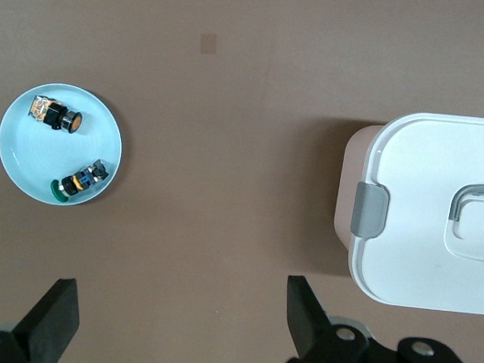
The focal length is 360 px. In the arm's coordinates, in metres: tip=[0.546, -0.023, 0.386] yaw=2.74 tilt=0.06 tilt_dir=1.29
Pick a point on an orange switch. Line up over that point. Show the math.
Orange switch: at (55, 115)
Going straight down, the gripper lands at: (199, 151)
Offset right in the picture ≈ -0.206 m
Offset up in the picture ≈ 0.061 m
Picture right, in the arm's axes = (cos(yaw), sin(yaw)) = (cos(2.74), sin(2.74)) = (-0.920, 0.391)
Picture up, in the arm's axes = (-sin(yaw), cos(yaw)) = (-0.391, -0.920)
Move = offset right · picture right + offset up · picture up = -0.206 · (-0.920, 0.391) + 0.061 · (-0.391, -0.920) = (0.166, -0.137) m
Target = tip + move = (0.546, -0.023) + (0.166, -0.137) = (0.712, -0.160) m
Length of the move = √(0.166² + (-0.137)²) = 0.215 m
Lined up before the move (within 0.02 m)? 0.215 ≥ 0.02, so no
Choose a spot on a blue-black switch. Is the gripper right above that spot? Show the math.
Blue-black switch: at (78, 182)
Going straight down, the gripper lands at: (199, 151)
Offset right in the picture ≈ -0.177 m
Offset up in the picture ≈ -0.037 m
Picture right, in the arm's axes = (cos(yaw), sin(yaw)) = (cos(2.74), sin(2.74)) = (-0.920, 0.391)
Picture up, in the arm's axes = (-sin(yaw), cos(yaw)) = (-0.391, -0.920)
Move = offset right · picture right + offset up · picture up = -0.177 · (-0.920, 0.391) + (-0.037) · (-0.391, -0.920) = (0.177, -0.035) m
Target = tip + move = (0.546, -0.023) + (0.177, -0.035) = (0.723, -0.058) m
Length of the move = √(0.177² + (-0.035)²) = 0.180 m
Lined up (within 0.02 m)? 0.180 ≥ 0.02, so no
